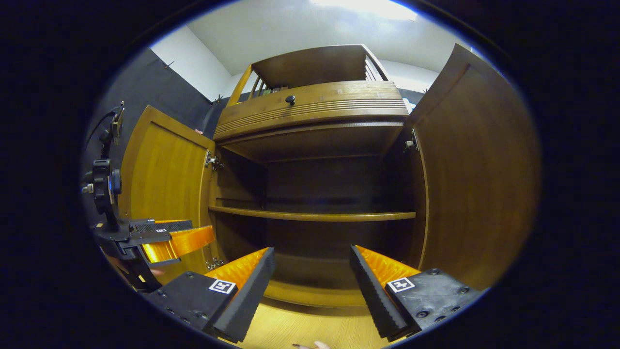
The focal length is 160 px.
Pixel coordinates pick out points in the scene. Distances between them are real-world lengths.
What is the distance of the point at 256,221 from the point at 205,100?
50.21 inches

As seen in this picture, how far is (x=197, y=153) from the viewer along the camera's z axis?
34.8cm

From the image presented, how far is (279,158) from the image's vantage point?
65.3 cm

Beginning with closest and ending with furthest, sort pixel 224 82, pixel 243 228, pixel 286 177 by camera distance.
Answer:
1. pixel 243 228
2. pixel 286 177
3. pixel 224 82

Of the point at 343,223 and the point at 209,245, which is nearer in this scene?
the point at 209,245

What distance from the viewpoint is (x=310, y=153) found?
580 mm

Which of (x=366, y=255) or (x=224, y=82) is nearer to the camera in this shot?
(x=366, y=255)

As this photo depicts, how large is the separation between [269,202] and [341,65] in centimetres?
86.1

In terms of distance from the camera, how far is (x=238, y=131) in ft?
1.308

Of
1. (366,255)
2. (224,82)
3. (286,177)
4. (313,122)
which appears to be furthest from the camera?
(224,82)

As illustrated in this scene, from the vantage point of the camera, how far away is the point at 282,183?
26.83 inches

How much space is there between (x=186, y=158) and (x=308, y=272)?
1.975ft

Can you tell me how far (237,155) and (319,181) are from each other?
1.142 feet

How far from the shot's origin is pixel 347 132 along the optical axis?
362mm

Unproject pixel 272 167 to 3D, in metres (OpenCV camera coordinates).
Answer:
(-0.180, -0.058, 0.710)

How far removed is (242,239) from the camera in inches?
20.57

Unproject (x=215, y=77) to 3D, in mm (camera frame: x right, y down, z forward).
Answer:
(-1255, -1512, 1341)

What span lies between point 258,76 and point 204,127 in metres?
0.706

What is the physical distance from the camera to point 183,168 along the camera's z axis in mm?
301

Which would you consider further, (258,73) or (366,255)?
(258,73)

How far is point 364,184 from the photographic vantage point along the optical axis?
1.949ft

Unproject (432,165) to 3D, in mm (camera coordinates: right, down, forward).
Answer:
(209, -25, 208)

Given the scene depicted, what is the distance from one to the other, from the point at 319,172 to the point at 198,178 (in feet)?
1.515
